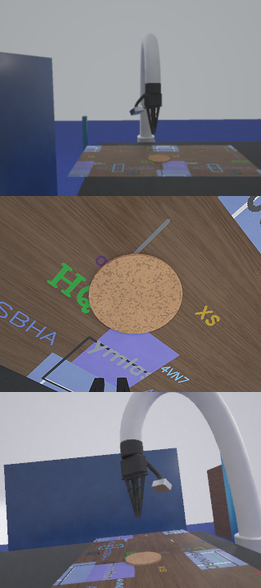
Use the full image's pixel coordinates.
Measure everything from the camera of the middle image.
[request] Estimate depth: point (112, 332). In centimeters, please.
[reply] 23.9 centimeters
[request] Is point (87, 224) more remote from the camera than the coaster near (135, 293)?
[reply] Nope
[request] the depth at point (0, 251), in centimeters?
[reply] 18.6 centimeters
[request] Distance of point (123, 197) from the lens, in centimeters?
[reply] 16.4 centimeters
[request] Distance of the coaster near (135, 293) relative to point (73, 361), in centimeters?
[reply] 12.9 centimeters
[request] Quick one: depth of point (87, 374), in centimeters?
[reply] 28.0 centimeters
